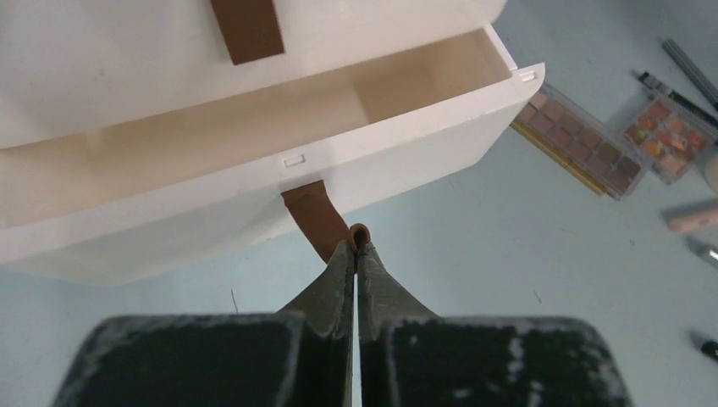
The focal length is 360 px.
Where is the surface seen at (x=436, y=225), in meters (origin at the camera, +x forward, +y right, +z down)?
(0.308, 0.064, 0.017)

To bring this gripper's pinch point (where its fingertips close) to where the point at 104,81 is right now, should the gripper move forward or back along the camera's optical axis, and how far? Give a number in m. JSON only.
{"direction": "back", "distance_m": 0.019}

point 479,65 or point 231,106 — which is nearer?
point 479,65

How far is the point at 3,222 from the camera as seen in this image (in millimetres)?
141

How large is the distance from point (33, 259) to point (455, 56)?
0.223m

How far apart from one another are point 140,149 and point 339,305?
0.632 feet

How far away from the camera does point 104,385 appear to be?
30 millimetres

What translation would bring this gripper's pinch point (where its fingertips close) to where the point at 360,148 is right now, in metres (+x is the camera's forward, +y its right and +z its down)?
(0.008, 0.001, -0.042)

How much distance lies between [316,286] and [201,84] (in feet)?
0.332

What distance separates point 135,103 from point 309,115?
11.0 cm

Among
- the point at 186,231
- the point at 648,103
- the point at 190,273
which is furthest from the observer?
the point at 648,103

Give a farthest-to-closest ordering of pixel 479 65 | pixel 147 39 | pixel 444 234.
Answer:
1. pixel 444 234
2. pixel 479 65
3. pixel 147 39

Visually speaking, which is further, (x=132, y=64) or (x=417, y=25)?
(x=417, y=25)

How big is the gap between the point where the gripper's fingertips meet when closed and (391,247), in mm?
153

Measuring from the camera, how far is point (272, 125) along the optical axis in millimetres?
231

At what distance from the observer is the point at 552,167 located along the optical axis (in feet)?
1.097

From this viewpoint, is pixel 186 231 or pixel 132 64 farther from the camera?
pixel 186 231

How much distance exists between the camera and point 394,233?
30.3cm

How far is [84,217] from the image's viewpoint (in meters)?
0.133

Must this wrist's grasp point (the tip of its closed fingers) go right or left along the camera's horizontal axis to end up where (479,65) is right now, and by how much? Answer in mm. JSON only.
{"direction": "right", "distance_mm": 67}

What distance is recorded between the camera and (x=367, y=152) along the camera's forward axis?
157mm

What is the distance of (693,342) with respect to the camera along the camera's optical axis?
11.37 inches

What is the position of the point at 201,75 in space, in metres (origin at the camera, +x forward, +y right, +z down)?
(0.143, -0.063, -0.051)

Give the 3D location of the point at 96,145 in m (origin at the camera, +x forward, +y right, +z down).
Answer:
(0.212, -0.156, -0.035)

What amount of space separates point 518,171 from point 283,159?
0.252 m

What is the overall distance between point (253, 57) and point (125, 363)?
0.126 metres

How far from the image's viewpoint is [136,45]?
0.403 ft
